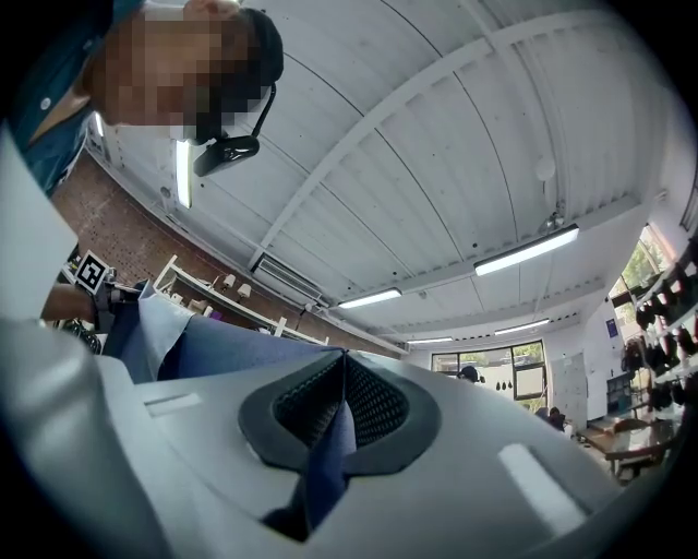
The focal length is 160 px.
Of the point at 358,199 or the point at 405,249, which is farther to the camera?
the point at 405,249

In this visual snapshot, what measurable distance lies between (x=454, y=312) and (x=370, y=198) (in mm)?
2922

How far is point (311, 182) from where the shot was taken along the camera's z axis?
1.55 metres

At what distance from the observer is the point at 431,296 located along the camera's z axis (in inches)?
108.53

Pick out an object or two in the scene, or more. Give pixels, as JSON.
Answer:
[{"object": "cloth", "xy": [326, 460]}]

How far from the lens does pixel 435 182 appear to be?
1274 mm

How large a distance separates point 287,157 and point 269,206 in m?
0.74

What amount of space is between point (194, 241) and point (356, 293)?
10.828 ft

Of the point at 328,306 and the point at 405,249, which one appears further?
the point at 328,306

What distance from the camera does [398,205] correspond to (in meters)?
1.57

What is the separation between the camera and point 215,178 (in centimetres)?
163.5

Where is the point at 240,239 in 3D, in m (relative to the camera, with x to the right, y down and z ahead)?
(-1.917, -0.629, 2.616)

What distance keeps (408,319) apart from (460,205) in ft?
9.89

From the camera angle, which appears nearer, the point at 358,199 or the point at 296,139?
the point at 296,139

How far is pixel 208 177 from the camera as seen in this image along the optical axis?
1.62m

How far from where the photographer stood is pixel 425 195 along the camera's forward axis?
1.41 meters

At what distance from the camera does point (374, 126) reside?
3.345 ft

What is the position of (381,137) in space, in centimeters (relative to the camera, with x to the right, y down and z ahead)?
(26.2, -109.8, 108.2)
